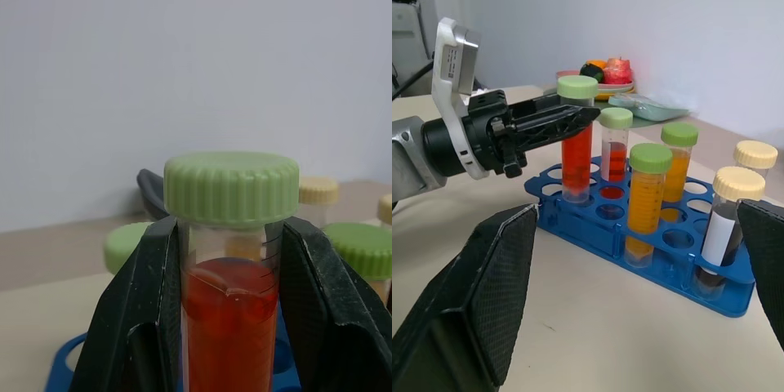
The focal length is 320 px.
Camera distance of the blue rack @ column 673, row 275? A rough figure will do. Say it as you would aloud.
Twenty-eight centimetres

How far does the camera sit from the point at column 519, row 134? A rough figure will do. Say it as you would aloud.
Twenty-four centimetres

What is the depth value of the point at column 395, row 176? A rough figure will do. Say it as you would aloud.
Twenty-five centimetres

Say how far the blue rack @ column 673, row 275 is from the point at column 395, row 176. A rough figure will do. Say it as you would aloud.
Twenty-four centimetres

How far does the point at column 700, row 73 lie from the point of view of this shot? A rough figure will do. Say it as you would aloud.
Sixty-seven centimetres

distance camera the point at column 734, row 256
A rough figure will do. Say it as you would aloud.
Twenty-five centimetres

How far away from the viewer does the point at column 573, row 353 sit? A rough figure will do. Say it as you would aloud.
Twenty-three centimetres

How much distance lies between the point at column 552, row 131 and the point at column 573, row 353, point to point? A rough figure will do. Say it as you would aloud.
Sixteen centimetres

